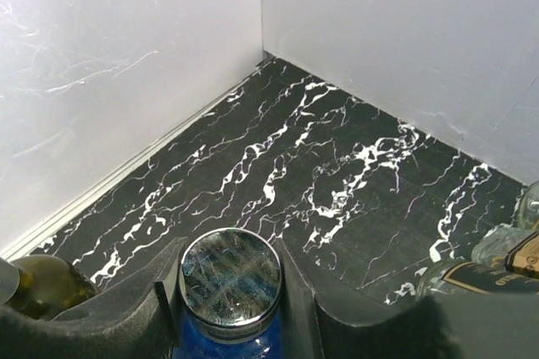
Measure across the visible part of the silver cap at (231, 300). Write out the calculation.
Real size ~ 3.7 cm
Edges: (231, 228), (231, 342)
Size in pixels = 342 - 228 = 114 px
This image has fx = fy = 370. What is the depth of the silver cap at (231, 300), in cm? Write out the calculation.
Depth = focal length * real size / size in pixels = 370 * 3.7 / 114 = 12.0 cm
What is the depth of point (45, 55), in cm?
42.1
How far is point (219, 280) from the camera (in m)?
0.12
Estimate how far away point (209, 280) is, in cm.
11.8
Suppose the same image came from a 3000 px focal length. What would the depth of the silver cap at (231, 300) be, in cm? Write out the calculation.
Depth = focal length * real size / size in pixels = 3000 * 3.7 / 114 = 97.4 cm
